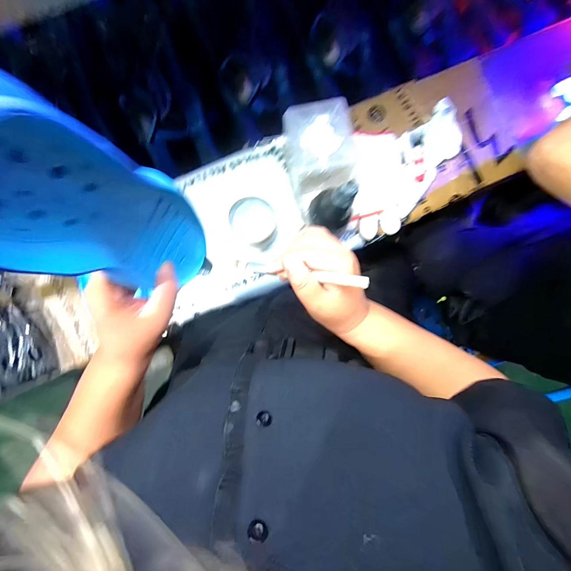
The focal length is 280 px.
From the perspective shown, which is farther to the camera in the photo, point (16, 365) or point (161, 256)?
point (16, 365)

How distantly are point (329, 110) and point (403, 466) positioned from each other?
459 mm

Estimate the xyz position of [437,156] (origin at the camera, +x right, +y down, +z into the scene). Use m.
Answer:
(0.281, -0.238, 0.524)

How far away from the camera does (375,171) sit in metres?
0.520

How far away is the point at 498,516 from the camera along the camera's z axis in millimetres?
161

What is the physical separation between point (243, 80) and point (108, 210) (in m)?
0.488

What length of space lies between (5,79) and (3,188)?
45 millimetres

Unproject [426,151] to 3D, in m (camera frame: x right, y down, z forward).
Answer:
(0.264, -0.250, 0.531)

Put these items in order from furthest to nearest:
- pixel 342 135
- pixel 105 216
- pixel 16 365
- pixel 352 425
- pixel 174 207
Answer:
pixel 16 365, pixel 342 135, pixel 174 207, pixel 352 425, pixel 105 216

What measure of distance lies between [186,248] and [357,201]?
1.150 ft

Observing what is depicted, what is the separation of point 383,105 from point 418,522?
62.4 cm

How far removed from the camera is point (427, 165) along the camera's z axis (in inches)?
20.82

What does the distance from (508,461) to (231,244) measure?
44.5 cm

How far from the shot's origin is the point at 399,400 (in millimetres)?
246

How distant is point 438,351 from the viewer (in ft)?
1.026

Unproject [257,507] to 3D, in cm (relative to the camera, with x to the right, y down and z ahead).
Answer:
(-1.8, 14.6, 18.7)

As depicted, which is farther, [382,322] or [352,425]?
[382,322]

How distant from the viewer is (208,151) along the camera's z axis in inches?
23.70

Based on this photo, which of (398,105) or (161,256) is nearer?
(161,256)

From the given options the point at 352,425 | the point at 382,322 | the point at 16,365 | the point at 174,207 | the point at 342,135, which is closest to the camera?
the point at 352,425

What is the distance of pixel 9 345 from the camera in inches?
20.01

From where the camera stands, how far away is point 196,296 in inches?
20.38

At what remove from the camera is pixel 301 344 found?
337 millimetres
